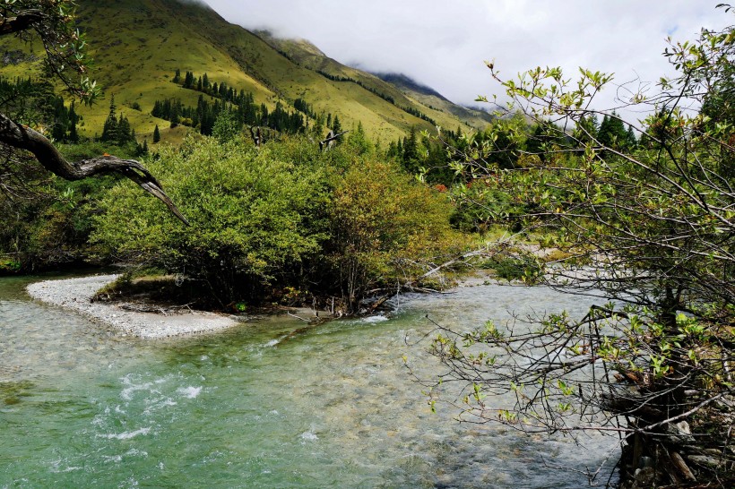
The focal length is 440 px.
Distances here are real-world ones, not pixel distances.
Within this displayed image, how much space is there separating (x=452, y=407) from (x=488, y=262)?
22.6 feet

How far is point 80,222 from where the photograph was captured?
1695 inches

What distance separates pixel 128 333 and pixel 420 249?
1497 cm

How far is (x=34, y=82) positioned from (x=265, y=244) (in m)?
17.3

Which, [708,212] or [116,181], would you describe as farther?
[116,181]

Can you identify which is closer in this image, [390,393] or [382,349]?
[390,393]

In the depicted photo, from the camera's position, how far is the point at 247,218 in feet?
74.6

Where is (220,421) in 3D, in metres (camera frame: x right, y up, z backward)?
(-3.56, -4.30, -10.60)

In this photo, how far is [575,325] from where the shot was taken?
460 cm

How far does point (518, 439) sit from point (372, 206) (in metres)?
16.1

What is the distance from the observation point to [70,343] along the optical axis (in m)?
16.8

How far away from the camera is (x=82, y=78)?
5.60 metres

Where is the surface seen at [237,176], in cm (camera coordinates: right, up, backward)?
(-710, 369, -2378)

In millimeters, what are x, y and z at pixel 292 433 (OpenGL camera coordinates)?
(-1723, -4365, -10055)

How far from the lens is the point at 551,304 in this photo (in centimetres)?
2614

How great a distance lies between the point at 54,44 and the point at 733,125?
771 centimetres

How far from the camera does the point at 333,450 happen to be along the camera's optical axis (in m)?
9.40

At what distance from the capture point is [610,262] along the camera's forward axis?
4590 mm

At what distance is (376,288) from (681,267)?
24252 millimetres

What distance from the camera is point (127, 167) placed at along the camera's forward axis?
5.15m

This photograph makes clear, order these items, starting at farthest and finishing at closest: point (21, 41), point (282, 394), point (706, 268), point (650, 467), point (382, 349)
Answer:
1. point (382, 349)
2. point (282, 394)
3. point (650, 467)
4. point (21, 41)
5. point (706, 268)

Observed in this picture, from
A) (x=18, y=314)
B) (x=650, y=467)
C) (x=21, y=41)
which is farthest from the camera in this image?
(x=18, y=314)

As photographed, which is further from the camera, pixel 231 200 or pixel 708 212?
pixel 231 200
